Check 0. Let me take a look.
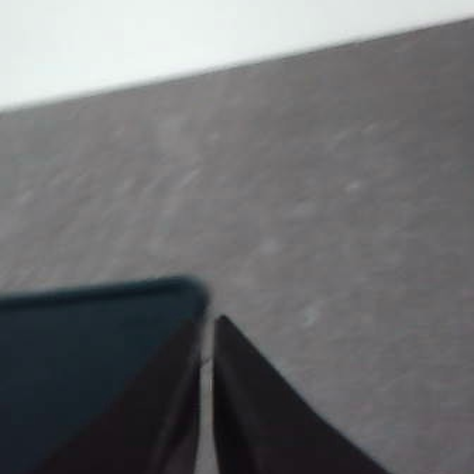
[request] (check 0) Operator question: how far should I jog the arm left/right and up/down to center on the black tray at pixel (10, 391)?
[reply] 5.1 in to the left, 8.3 in down
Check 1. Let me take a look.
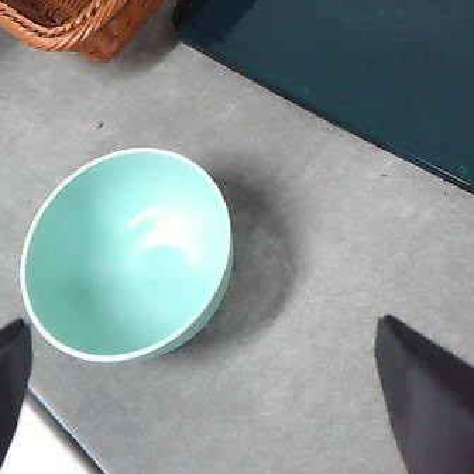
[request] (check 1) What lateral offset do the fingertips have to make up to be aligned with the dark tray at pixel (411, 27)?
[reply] 5.2 in to the right
